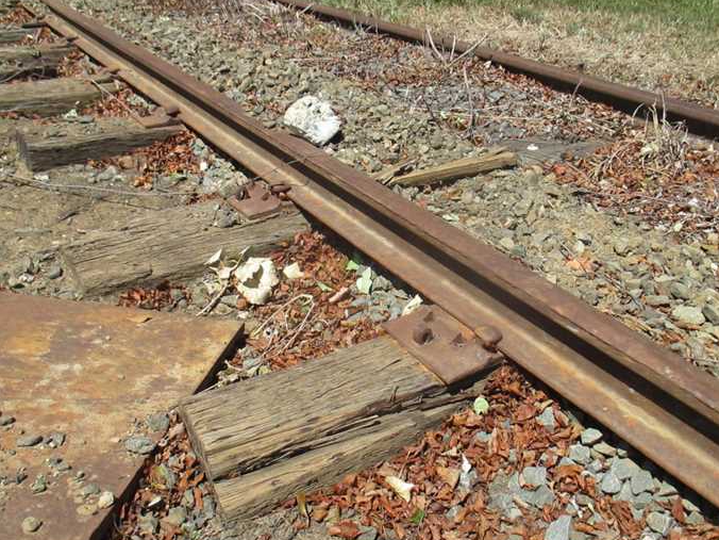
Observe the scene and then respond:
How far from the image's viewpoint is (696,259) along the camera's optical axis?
287cm

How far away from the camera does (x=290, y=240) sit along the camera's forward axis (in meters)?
3.18

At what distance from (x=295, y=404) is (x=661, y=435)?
91cm

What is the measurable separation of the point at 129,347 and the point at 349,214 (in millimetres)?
1056

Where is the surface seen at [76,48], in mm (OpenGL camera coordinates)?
(-2117, 1653, -6199)

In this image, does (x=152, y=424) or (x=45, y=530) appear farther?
(x=152, y=424)

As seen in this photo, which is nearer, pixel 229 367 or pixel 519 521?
pixel 519 521

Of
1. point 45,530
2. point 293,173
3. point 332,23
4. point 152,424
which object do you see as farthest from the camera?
point 332,23

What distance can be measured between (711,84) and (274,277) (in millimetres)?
3751

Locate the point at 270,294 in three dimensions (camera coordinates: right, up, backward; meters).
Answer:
(-0.31, -0.09, -2.90)

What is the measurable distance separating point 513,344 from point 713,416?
606 millimetres

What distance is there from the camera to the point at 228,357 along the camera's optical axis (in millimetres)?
2533

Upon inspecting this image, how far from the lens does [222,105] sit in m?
4.26

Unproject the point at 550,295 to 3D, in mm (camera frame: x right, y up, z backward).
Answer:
(564, -75, -2384)

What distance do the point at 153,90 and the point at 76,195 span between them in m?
1.39

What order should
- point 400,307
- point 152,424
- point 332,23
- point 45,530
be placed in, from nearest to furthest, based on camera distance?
1. point 45,530
2. point 152,424
3. point 400,307
4. point 332,23

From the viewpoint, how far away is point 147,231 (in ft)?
10.2

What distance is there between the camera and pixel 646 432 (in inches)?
78.1

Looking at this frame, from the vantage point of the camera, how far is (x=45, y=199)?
3696 millimetres

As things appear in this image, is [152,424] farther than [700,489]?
Yes

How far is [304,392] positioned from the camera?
2098 mm

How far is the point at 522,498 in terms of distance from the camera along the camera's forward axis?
78.6 inches

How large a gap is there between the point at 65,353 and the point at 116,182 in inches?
65.1
